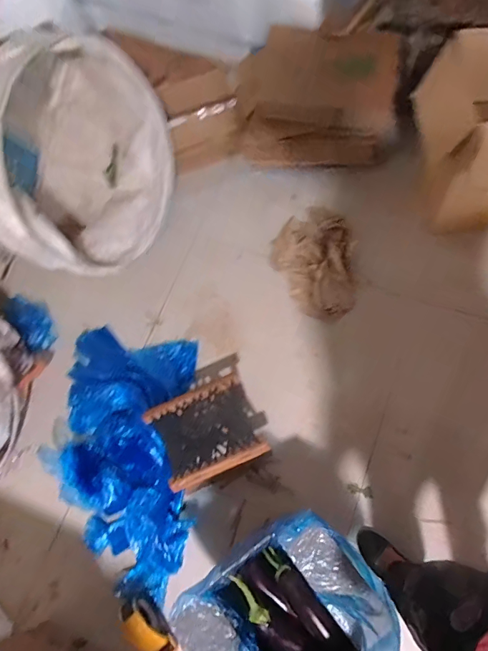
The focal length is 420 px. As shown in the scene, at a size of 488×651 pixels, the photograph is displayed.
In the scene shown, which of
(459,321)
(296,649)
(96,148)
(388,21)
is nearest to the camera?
(296,649)

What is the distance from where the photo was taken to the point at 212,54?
188.5 cm

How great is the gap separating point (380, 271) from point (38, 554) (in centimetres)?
136.2

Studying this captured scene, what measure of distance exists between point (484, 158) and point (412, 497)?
37.60 inches

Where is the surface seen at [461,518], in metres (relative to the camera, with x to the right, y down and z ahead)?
(0.604, 0.532, 1.027)

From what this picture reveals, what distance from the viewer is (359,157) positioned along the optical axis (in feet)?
5.040

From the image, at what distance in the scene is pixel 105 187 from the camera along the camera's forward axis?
1585mm

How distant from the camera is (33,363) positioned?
1.313 metres

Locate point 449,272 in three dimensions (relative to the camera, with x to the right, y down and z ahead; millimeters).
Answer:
(664, -160, 1335)

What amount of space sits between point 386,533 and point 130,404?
82.1 cm

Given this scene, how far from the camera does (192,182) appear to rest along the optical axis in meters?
1.500

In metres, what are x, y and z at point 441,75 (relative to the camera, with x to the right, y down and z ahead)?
(0.583, -0.709, 1.323)

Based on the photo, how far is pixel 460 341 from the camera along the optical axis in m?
1.273

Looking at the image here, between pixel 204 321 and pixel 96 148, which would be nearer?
pixel 204 321

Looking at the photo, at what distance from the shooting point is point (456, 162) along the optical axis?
121.4 cm

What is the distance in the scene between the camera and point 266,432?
1203 mm

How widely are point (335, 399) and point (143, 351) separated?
61.3 cm

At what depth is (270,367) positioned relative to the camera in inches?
51.64

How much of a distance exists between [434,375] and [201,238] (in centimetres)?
86.4

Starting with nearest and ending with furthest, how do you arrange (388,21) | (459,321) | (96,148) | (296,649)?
(296,649) < (459,321) < (96,148) < (388,21)

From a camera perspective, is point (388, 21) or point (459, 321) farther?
point (388, 21)

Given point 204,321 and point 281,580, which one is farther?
point 204,321

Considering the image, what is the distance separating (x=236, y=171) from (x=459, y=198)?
0.712 metres
